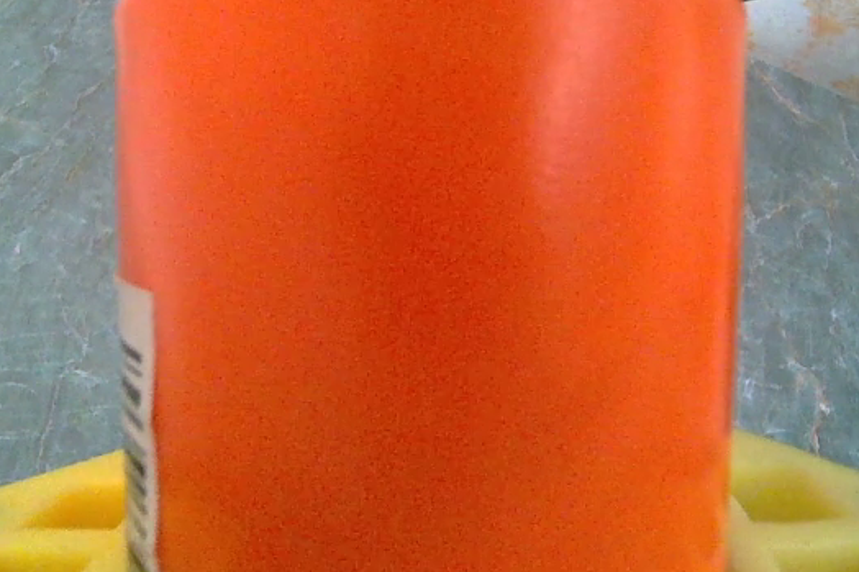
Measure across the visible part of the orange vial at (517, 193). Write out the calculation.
Real span ≈ 5.5 cm
Edge pixels: (120, 193), (738, 193)
Span in the image = 738 − 120 = 618 px
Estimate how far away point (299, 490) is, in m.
0.050
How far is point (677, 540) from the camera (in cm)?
5.4
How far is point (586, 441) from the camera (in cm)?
5.0
